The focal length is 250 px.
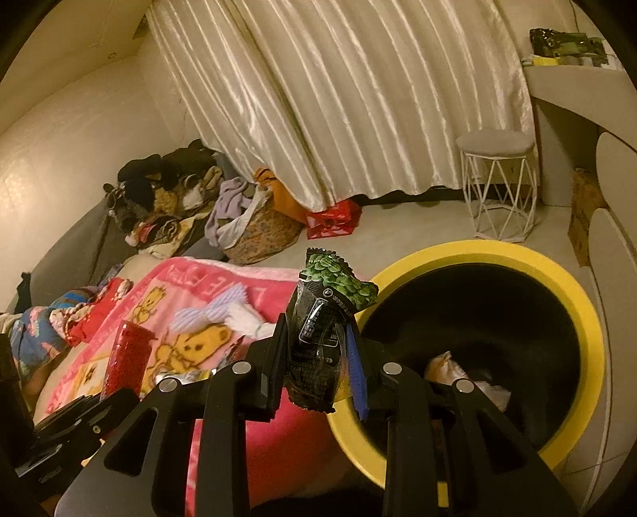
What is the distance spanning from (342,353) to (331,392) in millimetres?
19

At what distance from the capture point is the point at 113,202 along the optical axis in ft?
4.324

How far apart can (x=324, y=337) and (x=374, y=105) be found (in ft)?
4.100

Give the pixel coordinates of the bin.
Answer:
(557, 275)

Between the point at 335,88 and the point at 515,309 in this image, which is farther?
the point at 335,88

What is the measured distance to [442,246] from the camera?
263 mm

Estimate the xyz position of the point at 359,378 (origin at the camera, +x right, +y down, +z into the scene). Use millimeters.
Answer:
(14, 40, 75)

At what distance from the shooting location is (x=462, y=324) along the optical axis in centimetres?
28.4

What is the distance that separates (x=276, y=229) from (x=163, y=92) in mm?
1974

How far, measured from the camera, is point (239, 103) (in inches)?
49.26

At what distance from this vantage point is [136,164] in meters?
1.367

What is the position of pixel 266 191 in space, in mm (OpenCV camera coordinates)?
(-309, -432, 1436)

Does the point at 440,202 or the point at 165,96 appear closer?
the point at 440,202

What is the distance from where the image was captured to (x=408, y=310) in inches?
10.86

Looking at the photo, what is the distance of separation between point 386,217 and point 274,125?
86.2 cm

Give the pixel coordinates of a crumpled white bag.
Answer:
[462, 374]

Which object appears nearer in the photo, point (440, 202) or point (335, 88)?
point (335, 88)

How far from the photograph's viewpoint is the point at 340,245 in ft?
4.539

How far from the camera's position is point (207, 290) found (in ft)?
1.444
